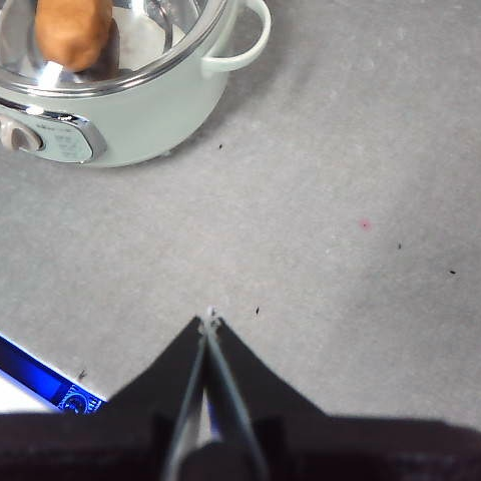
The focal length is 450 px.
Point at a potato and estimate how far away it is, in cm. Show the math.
Pixel: (72, 30)
Edges: (35, 36), (108, 36)
Apparent size = 108 - 35 = 73 px
Physical size ≈ 5.9 cm
Distance = focal length · physical size / apparent size = 450 · 5.9 / 73 = 36.4 cm
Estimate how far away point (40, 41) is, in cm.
36.1
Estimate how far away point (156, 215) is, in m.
0.432
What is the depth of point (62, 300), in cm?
40.9
